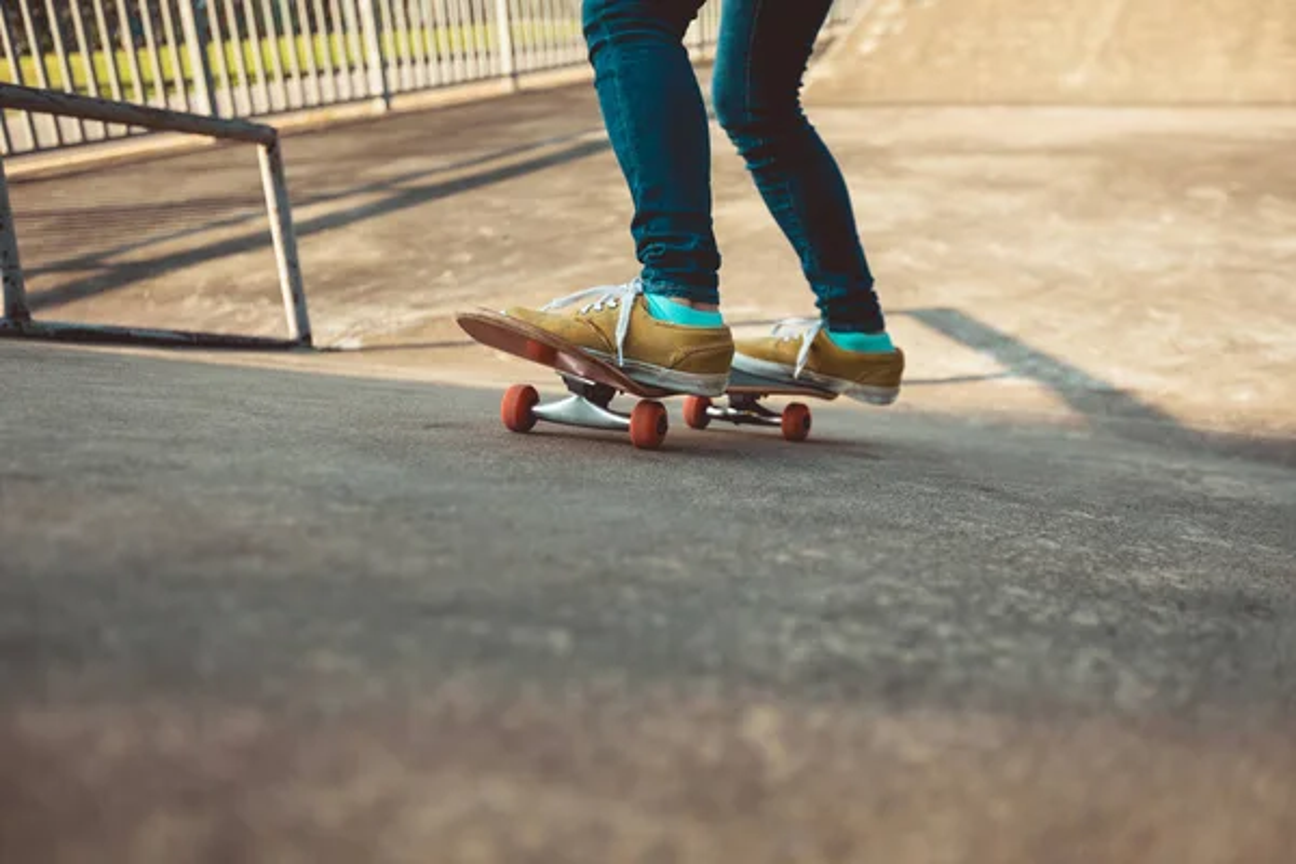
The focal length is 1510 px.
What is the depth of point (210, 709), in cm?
92.5
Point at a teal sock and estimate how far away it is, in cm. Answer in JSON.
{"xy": [681, 312], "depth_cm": 173.5}
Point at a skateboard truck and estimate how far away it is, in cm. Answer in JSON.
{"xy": [586, 411], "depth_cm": 184.3}
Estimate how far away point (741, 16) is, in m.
1.872
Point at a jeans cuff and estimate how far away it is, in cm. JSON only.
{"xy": [681, 290], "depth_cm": 173.9}
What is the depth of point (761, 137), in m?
1.945
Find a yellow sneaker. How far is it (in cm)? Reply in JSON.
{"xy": [638, 338], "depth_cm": 173.3}
